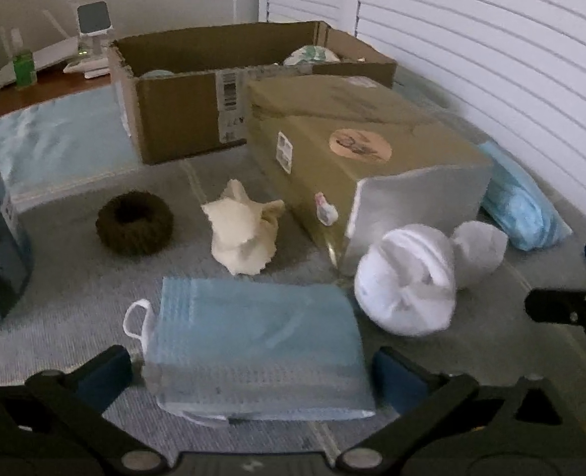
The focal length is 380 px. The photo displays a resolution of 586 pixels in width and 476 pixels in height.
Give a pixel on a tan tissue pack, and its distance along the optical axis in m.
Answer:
(357, 144), 0.169 m

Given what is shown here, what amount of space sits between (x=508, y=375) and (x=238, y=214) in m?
0.150

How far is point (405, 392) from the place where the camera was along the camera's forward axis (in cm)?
11.0

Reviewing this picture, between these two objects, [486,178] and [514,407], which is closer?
[514,407]

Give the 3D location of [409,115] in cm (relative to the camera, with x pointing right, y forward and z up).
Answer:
(6.9, 20.5, 7.2)

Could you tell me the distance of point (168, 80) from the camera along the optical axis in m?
0.217

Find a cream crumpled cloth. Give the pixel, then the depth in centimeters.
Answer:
(244, 235), 15.9 centimeters

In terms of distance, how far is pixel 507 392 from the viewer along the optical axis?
79mm

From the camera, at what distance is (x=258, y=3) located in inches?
33.72

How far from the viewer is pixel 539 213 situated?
0.667 ft

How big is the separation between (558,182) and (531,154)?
0.041 meters

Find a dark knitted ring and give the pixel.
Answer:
[134, 224]

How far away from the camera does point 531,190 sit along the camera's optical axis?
21.4 cm

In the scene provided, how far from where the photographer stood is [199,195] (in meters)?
0.232

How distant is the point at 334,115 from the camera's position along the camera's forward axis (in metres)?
0.192

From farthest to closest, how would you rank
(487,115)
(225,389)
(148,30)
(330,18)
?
(148,30) > (330,18) > (487,115) > (225,389)

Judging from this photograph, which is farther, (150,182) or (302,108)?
(150,182)

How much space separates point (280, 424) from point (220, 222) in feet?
0.291

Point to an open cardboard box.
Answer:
(186, 124)

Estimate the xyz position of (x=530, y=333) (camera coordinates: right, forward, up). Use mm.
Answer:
(132, 170, -49)

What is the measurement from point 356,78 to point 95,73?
1.850ft
